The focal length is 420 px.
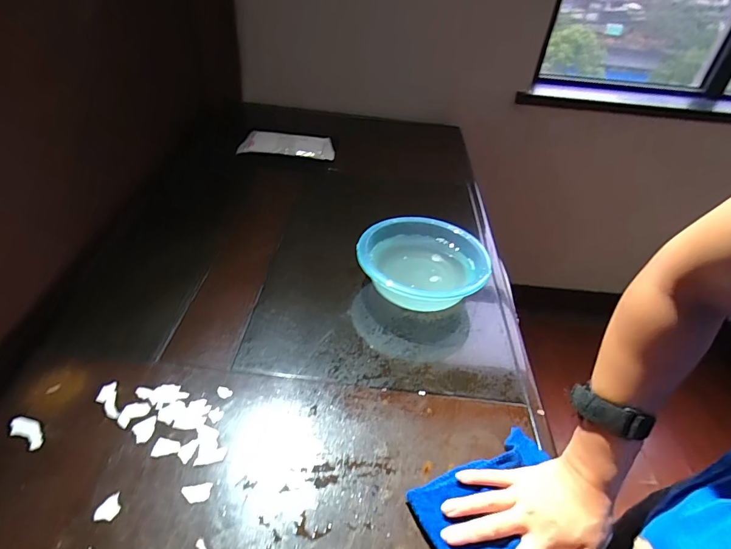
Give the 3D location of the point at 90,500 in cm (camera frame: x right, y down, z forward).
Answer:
(-26.1, 21.4, 39.7)

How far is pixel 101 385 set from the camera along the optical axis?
49.3 cm

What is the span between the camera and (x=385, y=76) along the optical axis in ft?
3.87

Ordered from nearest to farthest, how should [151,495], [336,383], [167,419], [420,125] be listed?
1. [151,495]
2. [167,419]
3. [336,383]
4. [420,125]

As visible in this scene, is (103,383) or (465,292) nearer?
(103,383)

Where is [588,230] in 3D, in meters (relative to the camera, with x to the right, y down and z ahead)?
(0.832, -0.162, 1.562)

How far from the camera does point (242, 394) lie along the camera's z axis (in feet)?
1.65

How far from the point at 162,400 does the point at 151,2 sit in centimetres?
73.6

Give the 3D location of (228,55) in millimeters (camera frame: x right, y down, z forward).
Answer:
(-409, -656, 1258)

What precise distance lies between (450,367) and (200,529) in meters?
0.34

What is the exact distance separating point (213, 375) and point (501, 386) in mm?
371

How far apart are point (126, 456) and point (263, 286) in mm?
293

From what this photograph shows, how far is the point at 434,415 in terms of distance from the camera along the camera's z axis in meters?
0.51

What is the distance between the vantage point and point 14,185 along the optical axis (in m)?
0.69

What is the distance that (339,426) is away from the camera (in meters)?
0.48

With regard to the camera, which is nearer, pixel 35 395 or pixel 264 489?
pixel 264 489

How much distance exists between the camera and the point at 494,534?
39.5cm

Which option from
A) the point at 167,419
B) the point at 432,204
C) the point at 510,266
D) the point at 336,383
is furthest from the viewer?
the point at 510,266

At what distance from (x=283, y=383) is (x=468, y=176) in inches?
38.57

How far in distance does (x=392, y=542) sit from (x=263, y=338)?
0.29 meters

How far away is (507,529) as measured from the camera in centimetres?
39.7

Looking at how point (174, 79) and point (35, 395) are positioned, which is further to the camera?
point (174, 79)

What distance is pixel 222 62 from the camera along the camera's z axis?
50.18 inches
